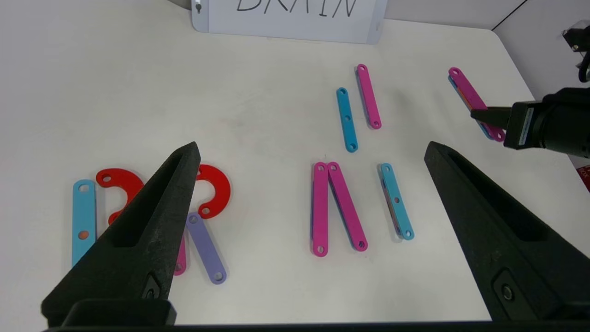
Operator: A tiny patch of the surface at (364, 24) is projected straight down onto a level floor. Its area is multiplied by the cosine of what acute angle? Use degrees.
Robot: Roughly 51 deg
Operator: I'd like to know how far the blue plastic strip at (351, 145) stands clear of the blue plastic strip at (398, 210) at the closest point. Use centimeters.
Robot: Roughly 4 cm
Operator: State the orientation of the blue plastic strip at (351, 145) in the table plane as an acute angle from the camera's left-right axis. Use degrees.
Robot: Roughly 84 deg
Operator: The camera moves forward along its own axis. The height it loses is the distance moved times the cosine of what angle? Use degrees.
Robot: Roughly 30 deg
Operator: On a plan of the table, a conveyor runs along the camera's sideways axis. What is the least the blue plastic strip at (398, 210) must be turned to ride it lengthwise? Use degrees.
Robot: Roughly 78 deg
